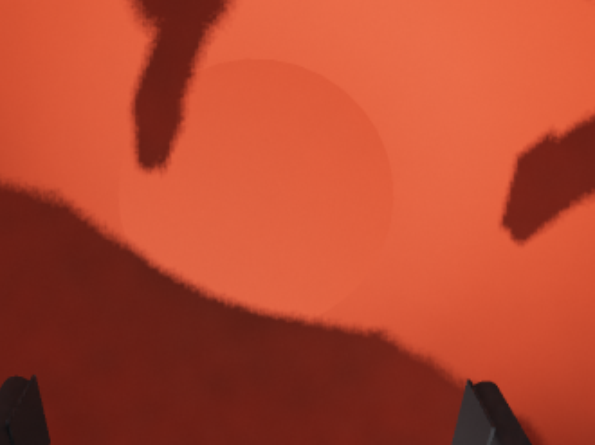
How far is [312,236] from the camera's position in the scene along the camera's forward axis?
0.152m

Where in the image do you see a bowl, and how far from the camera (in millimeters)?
[251, 182], 147 millimeters

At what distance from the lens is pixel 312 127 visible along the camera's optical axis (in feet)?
0.473

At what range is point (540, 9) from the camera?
0.394 ft

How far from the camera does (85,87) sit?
0.445 feet

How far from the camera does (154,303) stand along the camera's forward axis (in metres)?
0.153

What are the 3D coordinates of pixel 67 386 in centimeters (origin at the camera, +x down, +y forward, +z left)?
(4.2, 14.2, 6.0)

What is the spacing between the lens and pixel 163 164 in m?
0.144

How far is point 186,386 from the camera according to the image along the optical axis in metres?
0.155

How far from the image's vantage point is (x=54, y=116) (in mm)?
135
